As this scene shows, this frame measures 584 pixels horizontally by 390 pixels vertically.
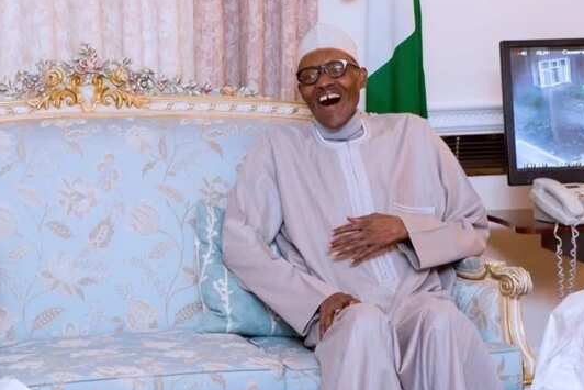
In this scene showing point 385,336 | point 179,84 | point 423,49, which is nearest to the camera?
point 385,336

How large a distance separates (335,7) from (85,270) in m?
1.60

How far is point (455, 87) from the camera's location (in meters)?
5.08

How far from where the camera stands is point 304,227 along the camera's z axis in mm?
3948

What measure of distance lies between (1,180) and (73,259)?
345mm

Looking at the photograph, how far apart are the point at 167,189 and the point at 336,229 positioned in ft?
1.94

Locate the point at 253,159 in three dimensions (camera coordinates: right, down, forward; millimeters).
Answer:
(-130, -117, 4007)

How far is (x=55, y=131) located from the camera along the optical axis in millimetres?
4023

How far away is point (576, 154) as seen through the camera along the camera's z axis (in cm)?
465

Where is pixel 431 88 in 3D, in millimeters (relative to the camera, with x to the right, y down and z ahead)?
(592, -450, 5060)

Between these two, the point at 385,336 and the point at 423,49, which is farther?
the point at 423,49

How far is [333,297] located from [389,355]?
30 cm

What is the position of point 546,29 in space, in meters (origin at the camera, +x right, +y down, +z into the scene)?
(1.10, -0.72, 5.18)

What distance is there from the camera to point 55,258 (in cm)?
388

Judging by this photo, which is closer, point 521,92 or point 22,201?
point 22,201

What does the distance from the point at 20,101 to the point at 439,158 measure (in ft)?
4.69

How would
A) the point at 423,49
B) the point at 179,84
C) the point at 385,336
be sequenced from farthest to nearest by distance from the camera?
1. the point at 423,49
2. the point at 179,84
3. the point at 385,336

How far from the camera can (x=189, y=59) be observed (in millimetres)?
4558

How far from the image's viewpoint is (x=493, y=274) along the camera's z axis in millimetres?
3755

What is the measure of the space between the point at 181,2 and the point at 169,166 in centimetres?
76

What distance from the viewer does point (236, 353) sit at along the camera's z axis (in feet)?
11.6

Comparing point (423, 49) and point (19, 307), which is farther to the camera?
point (423, 49)

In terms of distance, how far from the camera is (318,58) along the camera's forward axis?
4.05m
